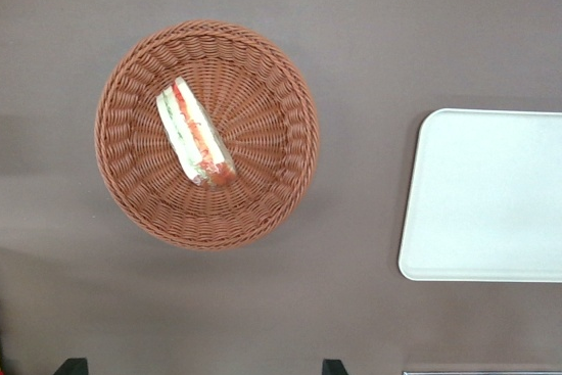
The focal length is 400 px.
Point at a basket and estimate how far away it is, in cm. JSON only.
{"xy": [134, 183], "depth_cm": 56.1}
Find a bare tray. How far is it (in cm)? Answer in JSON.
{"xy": [480, 197], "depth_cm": 60.8}
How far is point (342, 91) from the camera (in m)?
0.556
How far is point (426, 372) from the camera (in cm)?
70.3
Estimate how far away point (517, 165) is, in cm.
59.4
